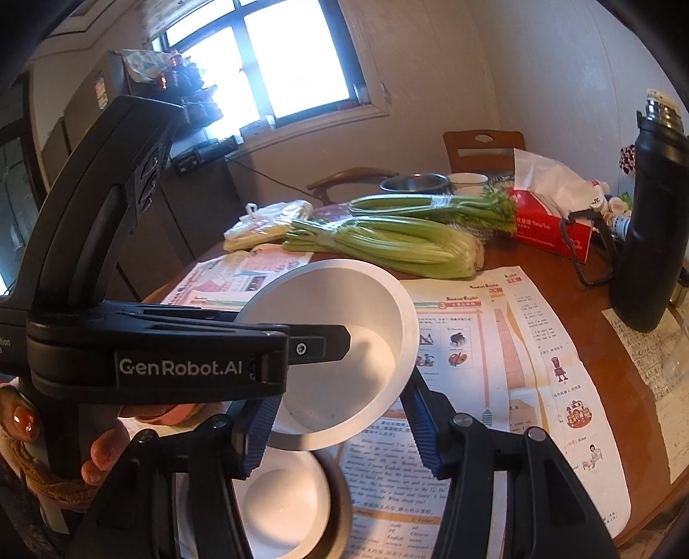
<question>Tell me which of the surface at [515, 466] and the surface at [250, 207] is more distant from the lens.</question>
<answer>surface at [250, 207]</answer>
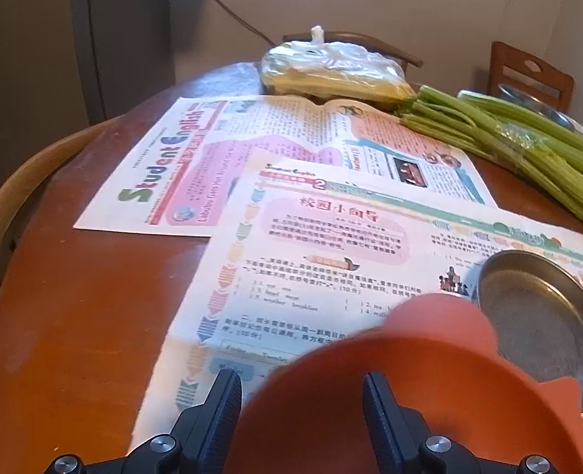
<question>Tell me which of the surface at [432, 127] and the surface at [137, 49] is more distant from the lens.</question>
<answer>surface at [137, 49]</answer>
